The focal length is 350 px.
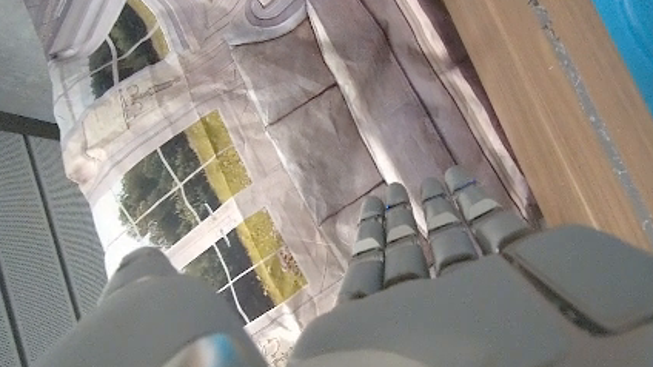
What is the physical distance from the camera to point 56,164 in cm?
155.0

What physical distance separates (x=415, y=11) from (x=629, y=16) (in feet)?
1.702

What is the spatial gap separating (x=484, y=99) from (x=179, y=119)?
1.748 feet

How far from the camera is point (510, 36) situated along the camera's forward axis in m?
0.360

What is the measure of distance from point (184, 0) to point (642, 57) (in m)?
0.813

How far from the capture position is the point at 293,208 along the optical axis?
60.2cm

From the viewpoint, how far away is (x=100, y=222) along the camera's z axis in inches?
28.41

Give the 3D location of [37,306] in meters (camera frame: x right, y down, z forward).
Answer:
(-0.975, 0.390, 1.294)

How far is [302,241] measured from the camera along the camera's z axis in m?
0.603

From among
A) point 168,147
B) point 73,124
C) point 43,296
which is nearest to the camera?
point 168,147

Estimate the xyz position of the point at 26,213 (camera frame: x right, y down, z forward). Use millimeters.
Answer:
(-1068, 105, 1387)

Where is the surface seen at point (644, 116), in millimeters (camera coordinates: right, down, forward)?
(203, -39, 199)

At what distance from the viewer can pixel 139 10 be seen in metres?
0.795

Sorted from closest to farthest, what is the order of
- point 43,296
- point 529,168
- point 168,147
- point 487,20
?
1. point 487,20
2. point 529,168
3. point 168,147
4. point 43,296

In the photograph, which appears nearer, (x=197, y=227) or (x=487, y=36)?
(x=487, y=36)

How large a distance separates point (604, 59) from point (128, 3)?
2.847 ft

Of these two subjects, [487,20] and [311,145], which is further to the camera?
[311,145]

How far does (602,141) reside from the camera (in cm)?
25.6

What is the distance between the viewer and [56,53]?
870 millimetres

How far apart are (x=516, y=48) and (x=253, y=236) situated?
460 mm

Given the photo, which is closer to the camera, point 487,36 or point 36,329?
point 487,36

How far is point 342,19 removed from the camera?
645 mm

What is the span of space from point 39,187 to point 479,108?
1620mm
